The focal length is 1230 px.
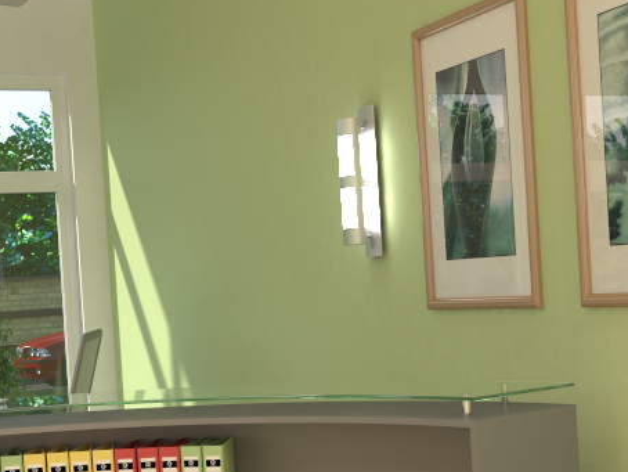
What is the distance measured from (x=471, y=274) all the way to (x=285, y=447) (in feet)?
2.99

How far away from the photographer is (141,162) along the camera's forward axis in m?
7.65

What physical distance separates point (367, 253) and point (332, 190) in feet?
1.50

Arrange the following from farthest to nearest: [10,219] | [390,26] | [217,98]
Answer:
[10,219] > [217,98] > [390,26]

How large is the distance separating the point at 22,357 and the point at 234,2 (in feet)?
11.1

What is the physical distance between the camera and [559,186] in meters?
3.69

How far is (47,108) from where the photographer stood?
852 cm

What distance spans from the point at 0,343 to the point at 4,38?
6.73ft

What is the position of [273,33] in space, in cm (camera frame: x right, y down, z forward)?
(-19, -92, 566)

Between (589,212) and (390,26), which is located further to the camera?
(390,26)

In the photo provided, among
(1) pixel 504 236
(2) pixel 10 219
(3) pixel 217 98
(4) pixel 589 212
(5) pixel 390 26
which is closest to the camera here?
(4) pixel 589 212

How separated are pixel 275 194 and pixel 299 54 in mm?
678

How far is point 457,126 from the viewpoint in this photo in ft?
13.8

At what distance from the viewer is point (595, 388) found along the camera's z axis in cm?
356

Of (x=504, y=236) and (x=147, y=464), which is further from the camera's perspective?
(x=504, y=236)

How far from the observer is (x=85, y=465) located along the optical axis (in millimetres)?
3611

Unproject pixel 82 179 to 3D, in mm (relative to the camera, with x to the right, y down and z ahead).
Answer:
(-1591, -386, 8452)

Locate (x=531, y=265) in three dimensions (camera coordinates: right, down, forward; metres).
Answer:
(0.67, 0.09, 3.79)

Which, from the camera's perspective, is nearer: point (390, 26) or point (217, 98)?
point (390, 26)

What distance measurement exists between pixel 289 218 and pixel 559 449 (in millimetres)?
2514

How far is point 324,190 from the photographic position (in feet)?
17.1

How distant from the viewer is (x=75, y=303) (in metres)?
8.48

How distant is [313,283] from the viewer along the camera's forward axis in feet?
17.6
